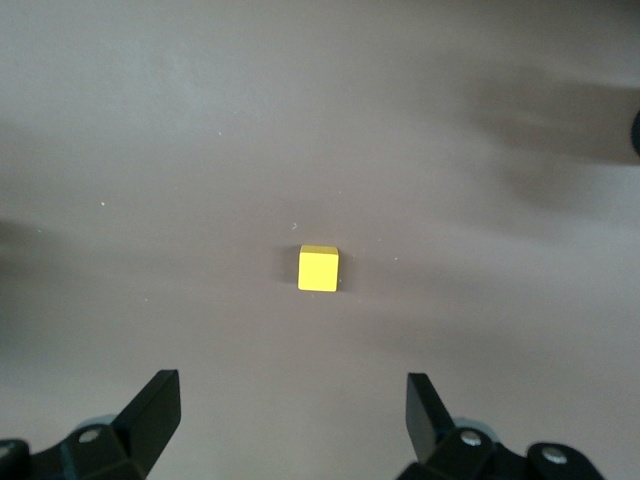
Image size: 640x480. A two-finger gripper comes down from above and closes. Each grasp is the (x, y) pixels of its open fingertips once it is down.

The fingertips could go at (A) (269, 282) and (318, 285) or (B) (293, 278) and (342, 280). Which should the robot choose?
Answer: B

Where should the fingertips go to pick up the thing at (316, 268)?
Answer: [[293, 264], [344, 266]]

